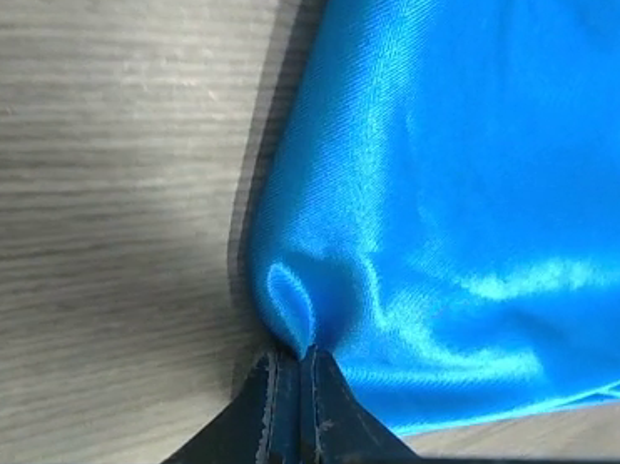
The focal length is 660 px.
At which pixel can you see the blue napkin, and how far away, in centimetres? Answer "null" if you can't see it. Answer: (510,129), 16.1 centimetres
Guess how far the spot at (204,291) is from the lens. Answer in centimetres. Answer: 13.3 centimetres
